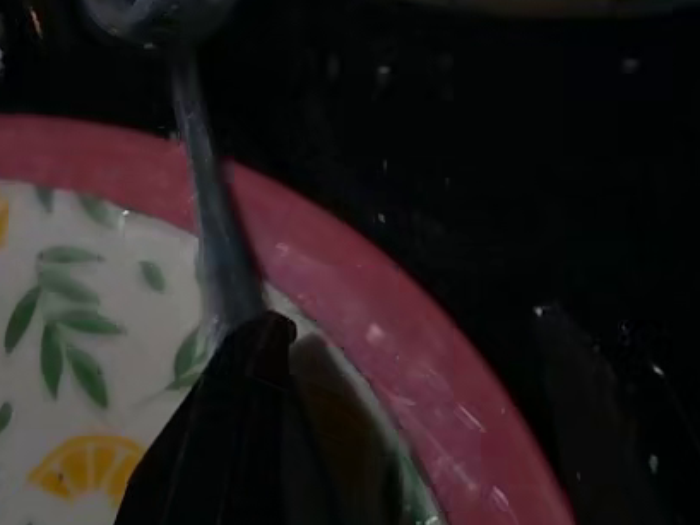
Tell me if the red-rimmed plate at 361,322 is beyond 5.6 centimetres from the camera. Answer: yes
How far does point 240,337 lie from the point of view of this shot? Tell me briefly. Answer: The distance from the camera to point 240,337 is 9.3 centimetres.
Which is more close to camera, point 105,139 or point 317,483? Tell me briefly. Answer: Of point 105,139 and point 317,483, the one in front from the camera's view is point 317,483.
